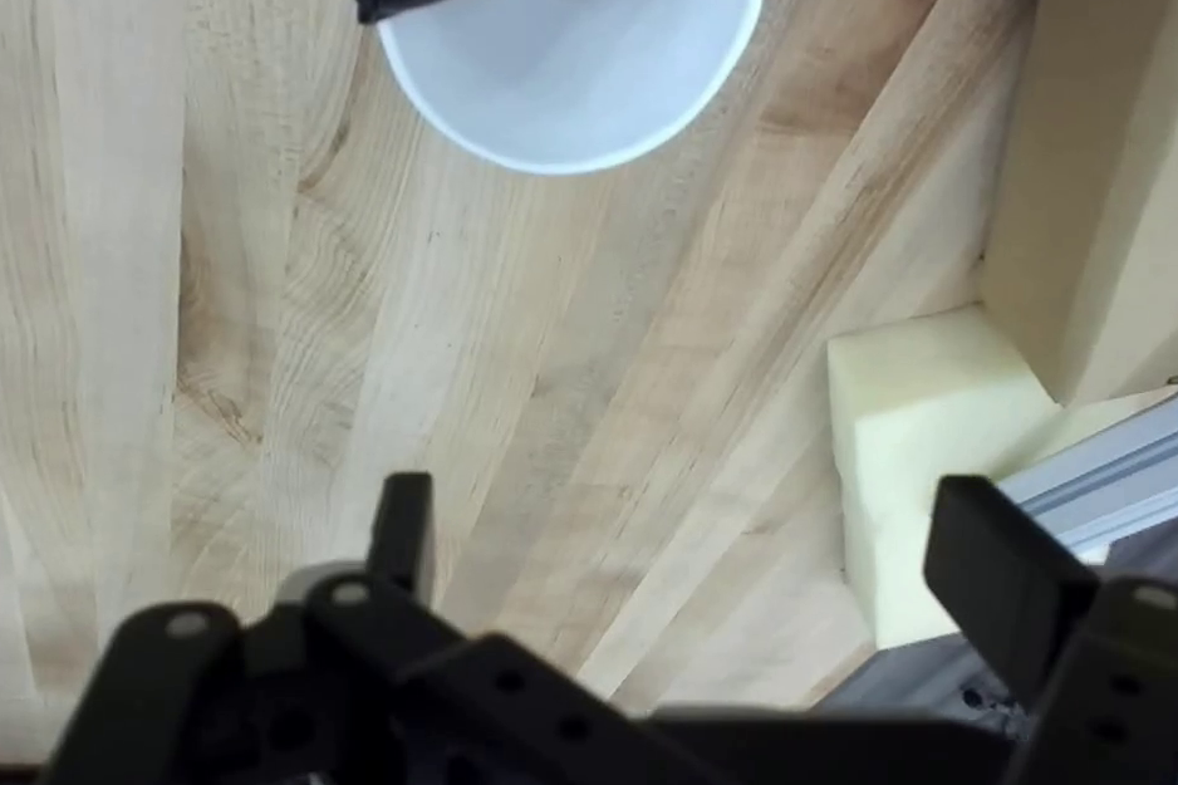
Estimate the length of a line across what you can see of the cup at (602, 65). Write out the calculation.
Actual size: about 8.4 cm
Endpoints: (391, 65), (734, 65)
Size in the image = 734 - 391 = 343 px
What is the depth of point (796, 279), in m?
0.435
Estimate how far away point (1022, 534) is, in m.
0.133
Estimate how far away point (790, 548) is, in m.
0.617
